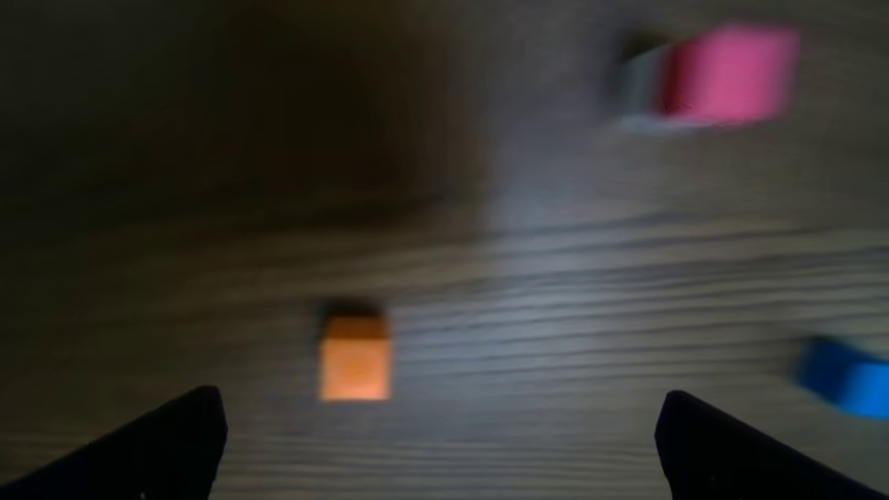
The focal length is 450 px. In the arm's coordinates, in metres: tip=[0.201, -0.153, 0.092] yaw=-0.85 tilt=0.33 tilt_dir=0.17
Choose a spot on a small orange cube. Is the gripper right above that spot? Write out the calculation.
Small orange cube: pixel (356, 342)
Where the gripper would land: (408, 289)
Gap right in the image ≈ -0.022 m
Gap up in the image ≈ -0.016 m
Image right, in the arm's axes = (cos(yaw), sin(yaw)) = (cos(-0.85), sin(-0.85)) = (0.660, -0.751)
Image up, in the arm's axes = (-sin(yaw), cos(yaw)) = (0.751, 0.660)
Move = gap right × image right + gap up × image up = -0.022 × (0.660, -0.751) + (-0.016) × (0.751, 0.660) = (-0.027, 0.006) m
Goal = tip + move = (0.201, -0.153) + (-0.027, 0.006) = (0.174, -0.147) m
Distance to move = √((-0.027)² + 0.006²) = 0.028 m
Lined up (within 0.02 m)? 0.028 ≥ 0.02, so no
